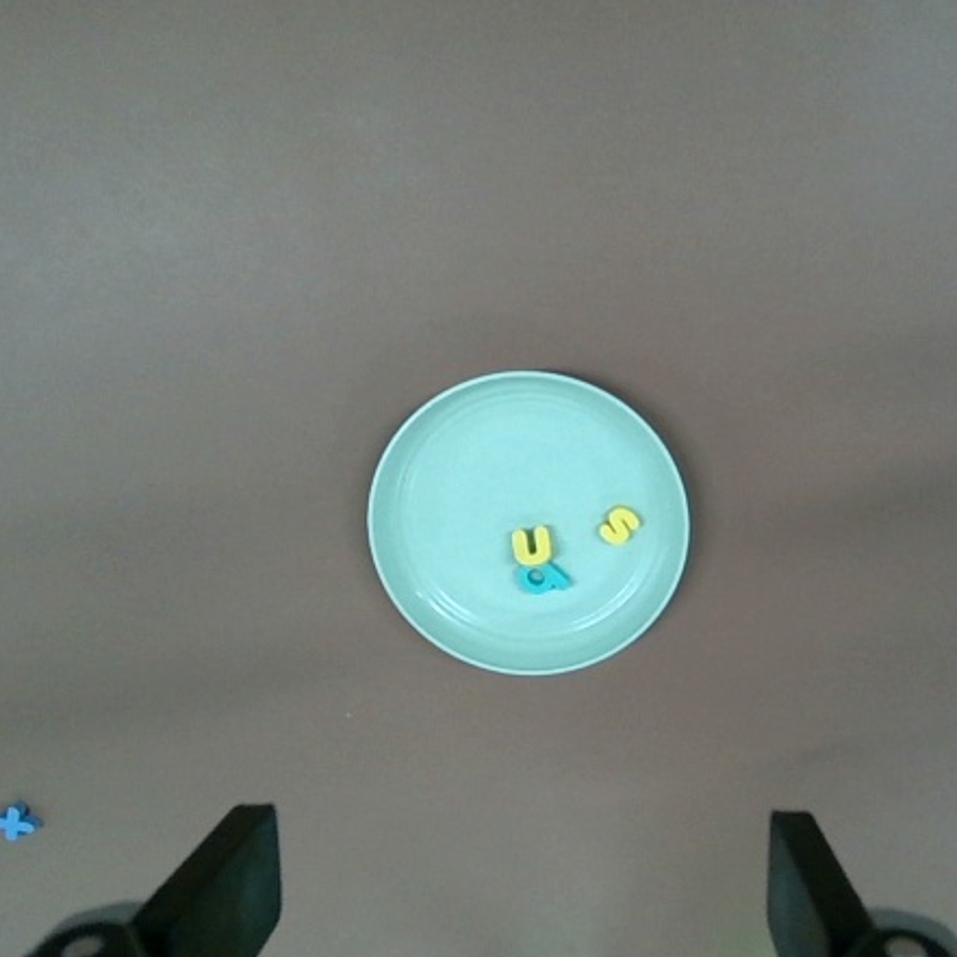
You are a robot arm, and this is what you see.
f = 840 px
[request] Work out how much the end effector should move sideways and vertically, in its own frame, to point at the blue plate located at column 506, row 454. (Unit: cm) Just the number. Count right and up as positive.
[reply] [-3.6, 6.1]
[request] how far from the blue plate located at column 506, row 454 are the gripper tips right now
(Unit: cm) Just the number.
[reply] 37.6
